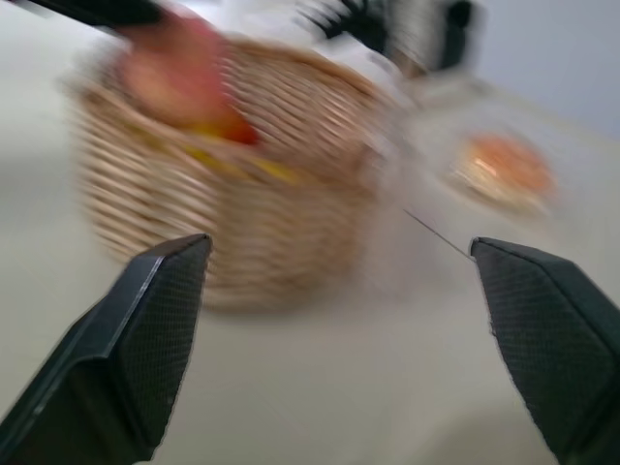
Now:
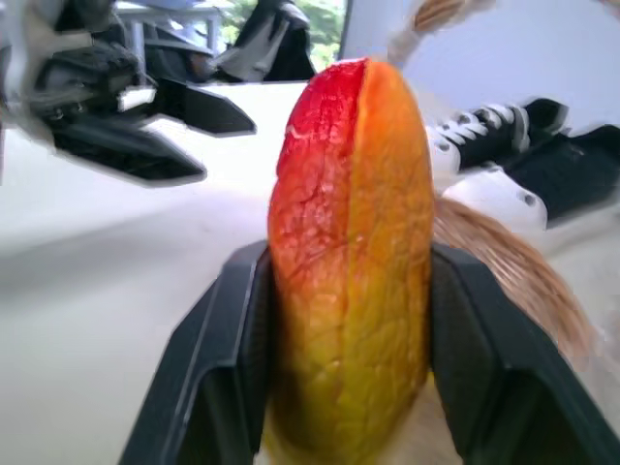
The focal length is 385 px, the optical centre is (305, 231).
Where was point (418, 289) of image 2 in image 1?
moved
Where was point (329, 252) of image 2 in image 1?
moved
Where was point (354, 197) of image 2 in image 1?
moved
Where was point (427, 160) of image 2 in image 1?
moved
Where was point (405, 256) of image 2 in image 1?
moved
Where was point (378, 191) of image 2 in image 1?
moved
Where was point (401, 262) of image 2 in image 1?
moved
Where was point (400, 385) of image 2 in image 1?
moved
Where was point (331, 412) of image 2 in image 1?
moved
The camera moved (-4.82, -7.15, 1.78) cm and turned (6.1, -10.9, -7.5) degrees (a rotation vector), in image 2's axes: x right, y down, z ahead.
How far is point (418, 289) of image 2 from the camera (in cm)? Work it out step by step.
Match in image 1: it moved, so can't triangulate
Estimated depth ≈ 7.4 cm
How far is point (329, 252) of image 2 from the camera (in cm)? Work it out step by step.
Match in image 1: it moved, so can't triangulate
Estimated depth ≈ 7.0 cm
